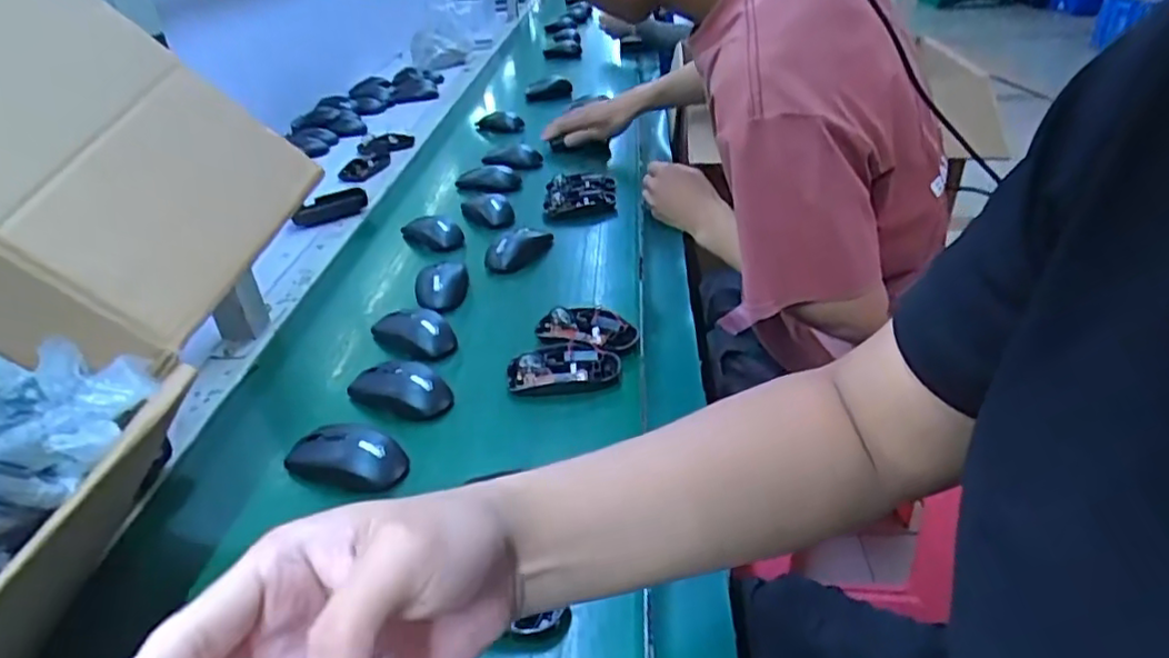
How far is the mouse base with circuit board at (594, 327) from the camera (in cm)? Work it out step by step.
Opposite edges: (538, 323), (640, 337)
Actual span ≈ 10.4 cm
Span in pixels = √((640 − 538)² + (337 − 323)²) = 103 px
Focal length ≈ 680 px
Depth = focal length × actual span ÷ span in pixels = 680 × 10.4 ÷ 103 = 68.7 cm
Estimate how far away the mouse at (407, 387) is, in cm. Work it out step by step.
Opposite edges: (358, 374), (452, 406)
Actual span ≈ 9.1 cm
Span in pixels = √((452 − 358)² + (406 − 374)²) = 99 px
Depth = focal length × actual span ÷ span in pixels = 680 × 9.1 ÷ 99 = 62.5 cm
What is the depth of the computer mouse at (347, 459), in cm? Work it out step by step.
Opposite edges: (295, 443), (408, 473)
Actual span ≈ 9.5 cm
Span in pixels = √((408 − 295)² + (473 − 443)²) = 117 px
Depth = focal length × actual span ÷ span in pixels = 680 × 9.5 ÷ 117 = 55.2 cm
